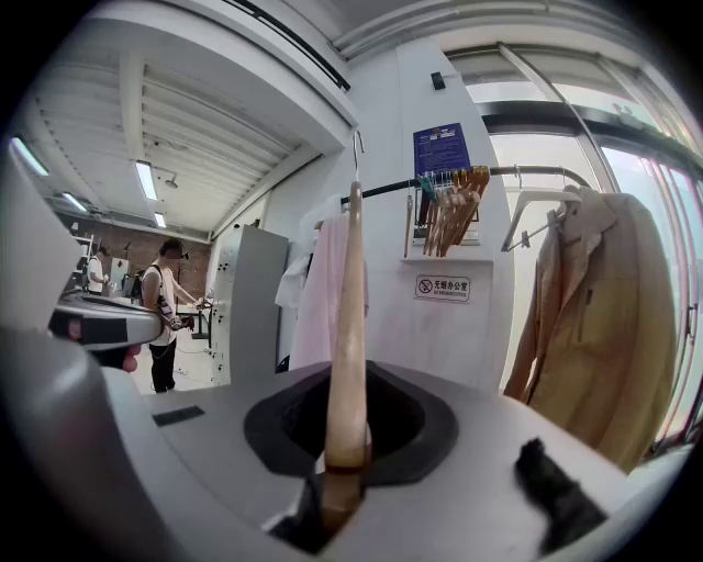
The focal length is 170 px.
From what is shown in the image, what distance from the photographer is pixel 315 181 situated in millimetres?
1418

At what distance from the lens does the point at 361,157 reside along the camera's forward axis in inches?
43.84

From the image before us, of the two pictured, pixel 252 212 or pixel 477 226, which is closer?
pixel 477 226

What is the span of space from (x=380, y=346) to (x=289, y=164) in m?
2.089

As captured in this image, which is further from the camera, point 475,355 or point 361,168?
point 361,168

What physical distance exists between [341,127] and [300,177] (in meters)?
0.675

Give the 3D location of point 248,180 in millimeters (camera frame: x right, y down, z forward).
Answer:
(-1635, -1552, 2121)

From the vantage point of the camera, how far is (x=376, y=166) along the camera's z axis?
1.018m

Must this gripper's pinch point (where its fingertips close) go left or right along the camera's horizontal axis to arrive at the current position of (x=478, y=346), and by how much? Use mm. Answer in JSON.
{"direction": "right", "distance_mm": 539}

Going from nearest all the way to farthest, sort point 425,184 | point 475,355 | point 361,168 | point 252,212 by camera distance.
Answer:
point 425,184 → point 475,355 → point 361,168 → point 252,212

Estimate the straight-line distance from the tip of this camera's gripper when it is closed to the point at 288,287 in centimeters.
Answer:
64.2

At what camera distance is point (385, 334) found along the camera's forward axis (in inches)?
33.35

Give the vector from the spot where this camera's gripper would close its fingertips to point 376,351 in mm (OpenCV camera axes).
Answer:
(132, 342, 752)

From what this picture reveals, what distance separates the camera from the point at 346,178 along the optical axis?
1179 millimetres

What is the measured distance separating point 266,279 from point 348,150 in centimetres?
130.8

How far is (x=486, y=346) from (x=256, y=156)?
2787 mm

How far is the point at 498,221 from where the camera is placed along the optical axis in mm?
570

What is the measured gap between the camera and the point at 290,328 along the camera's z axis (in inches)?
53.28

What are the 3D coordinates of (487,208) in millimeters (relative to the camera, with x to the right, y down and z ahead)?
(612, -327, 602)

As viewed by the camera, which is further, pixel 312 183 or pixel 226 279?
pixel 312 183

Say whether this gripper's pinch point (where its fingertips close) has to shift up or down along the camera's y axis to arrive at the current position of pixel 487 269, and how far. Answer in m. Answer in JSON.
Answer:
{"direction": "up", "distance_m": 0.096}

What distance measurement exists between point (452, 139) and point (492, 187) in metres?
0.391

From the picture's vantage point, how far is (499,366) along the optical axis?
50.0cm

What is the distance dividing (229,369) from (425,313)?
4.950 feet

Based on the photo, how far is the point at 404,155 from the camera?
877 millimetres

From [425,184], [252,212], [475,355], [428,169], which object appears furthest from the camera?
[252,212]

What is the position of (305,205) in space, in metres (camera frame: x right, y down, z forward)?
(-0.443, -0.692, 1.450)
